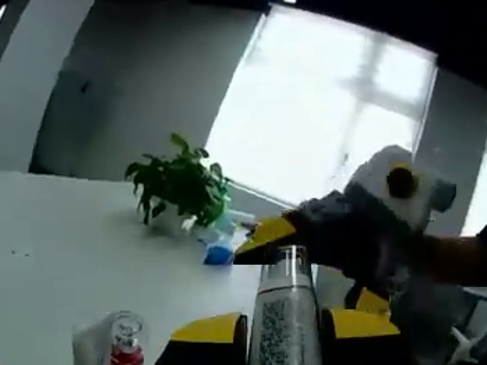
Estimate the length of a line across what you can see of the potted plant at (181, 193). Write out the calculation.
Actual size ≈ 33.3 cm
Edge pixels: (155, 156), (205, 227)
Size in pixels = √((205 - 155)² + (227 - 156)²) = 87 px
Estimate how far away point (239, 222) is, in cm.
176.2
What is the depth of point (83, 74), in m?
2.851
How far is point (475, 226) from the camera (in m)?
2.239
